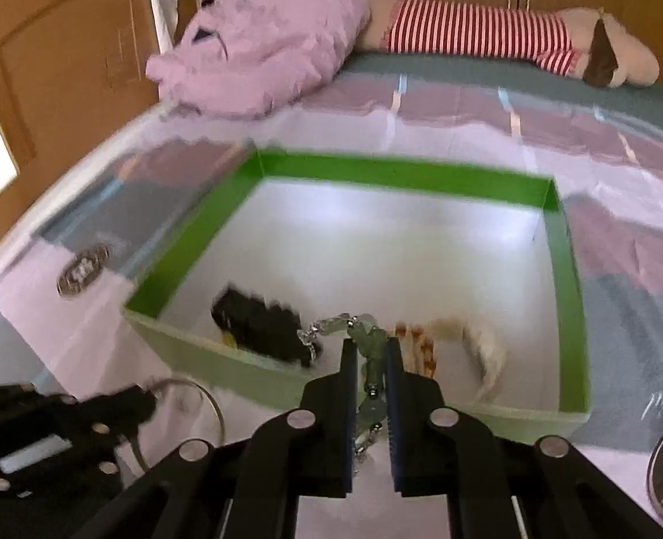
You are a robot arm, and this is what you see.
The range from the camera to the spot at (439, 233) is 12 in.
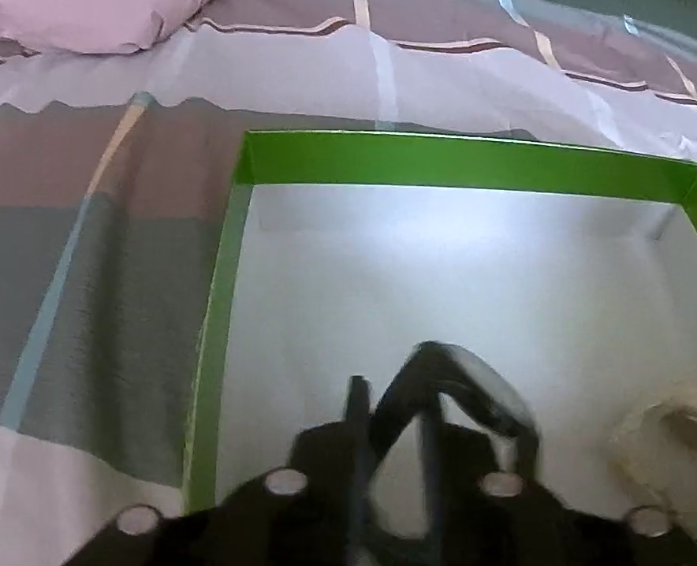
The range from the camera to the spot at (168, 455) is 8 in.
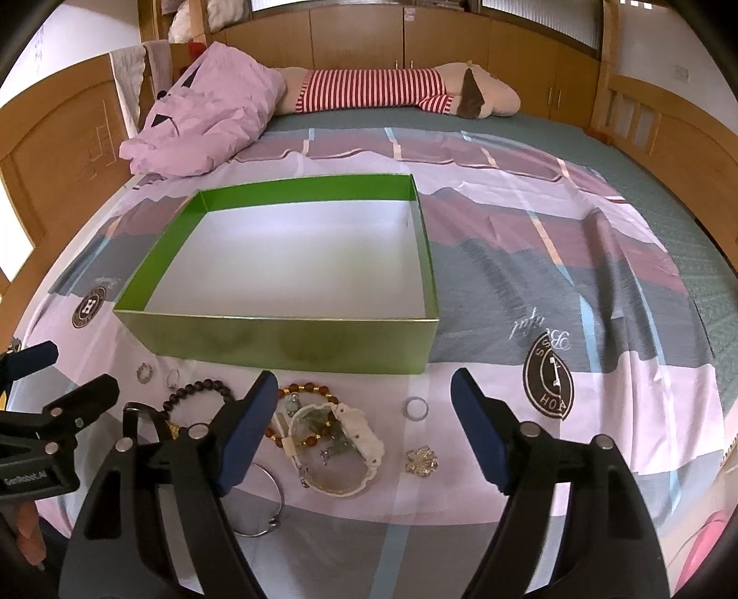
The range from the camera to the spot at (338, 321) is 6 in.
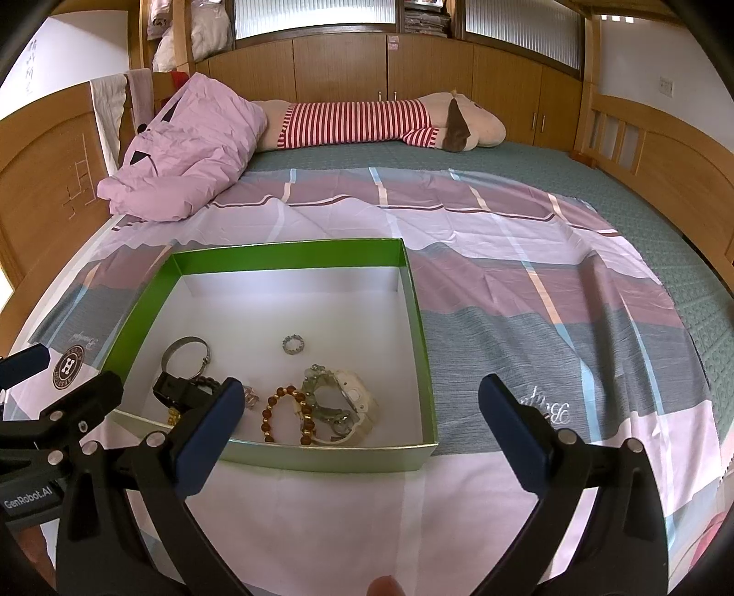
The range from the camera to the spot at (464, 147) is 31 in.
